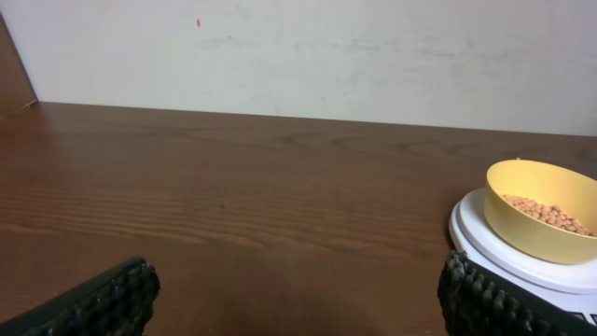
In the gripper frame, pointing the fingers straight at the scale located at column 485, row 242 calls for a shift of 17.9 cm to the right and 12.0 cm down.
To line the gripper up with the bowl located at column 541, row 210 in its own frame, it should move 25.8 cm to the right and 11.0 cm down.
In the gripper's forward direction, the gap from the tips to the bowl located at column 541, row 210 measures 19.9 cm.
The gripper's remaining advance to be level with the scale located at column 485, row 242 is 16.0 cm.
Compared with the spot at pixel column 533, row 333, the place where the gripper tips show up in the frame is higher.
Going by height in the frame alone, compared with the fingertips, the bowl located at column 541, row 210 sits higher.
